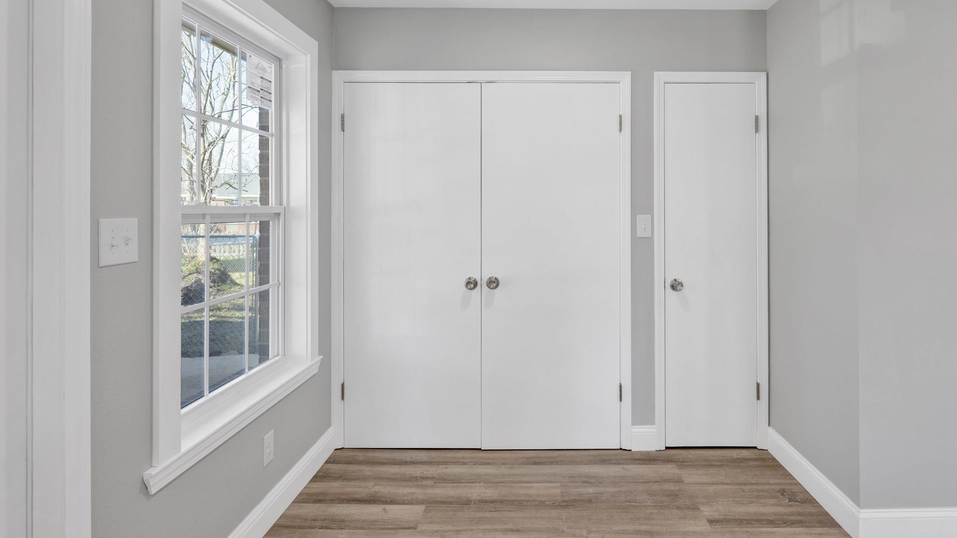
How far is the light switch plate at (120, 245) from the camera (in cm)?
136.0
